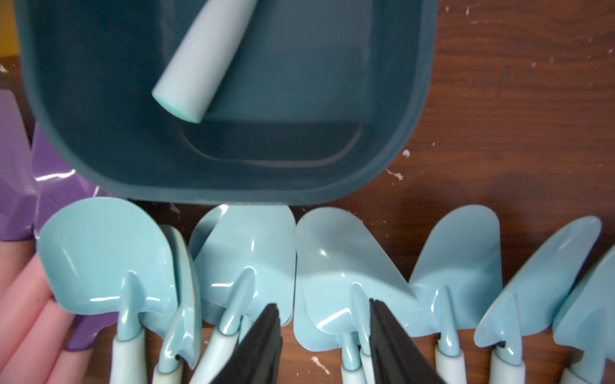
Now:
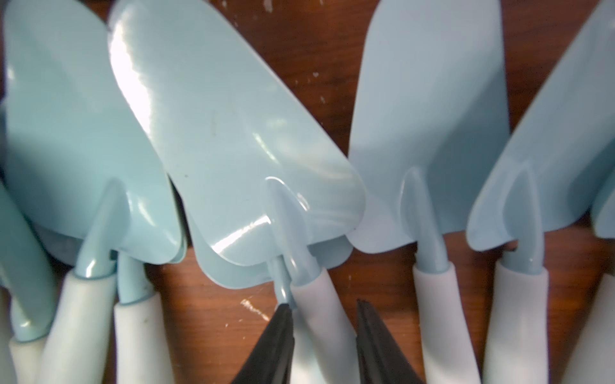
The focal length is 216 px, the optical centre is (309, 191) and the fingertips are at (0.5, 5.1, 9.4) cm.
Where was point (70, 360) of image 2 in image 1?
out of view
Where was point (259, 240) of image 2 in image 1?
[343, 321]
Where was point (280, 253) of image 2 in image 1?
[354, 330]
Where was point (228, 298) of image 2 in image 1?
[303, 353]
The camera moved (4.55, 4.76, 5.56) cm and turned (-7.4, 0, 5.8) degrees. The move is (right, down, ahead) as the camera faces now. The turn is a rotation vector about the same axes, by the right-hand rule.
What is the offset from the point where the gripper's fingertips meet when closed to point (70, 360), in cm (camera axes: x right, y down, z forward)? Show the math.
In image 1: out of view, so can't triangulate
Estimated depth ≈ 9.5 cm
Right of the camera ≈ -10.6 cm
Down from the camera ≈ 7.0 cm
From the fingertips = (right, down, depth) − fingertips = (-10.6, 7.0, 9.5) − (0.5, 5.1, 9.4) = (-11.1, 1.9, 0.1) cm
Would the fingertips close on that exact spot? no
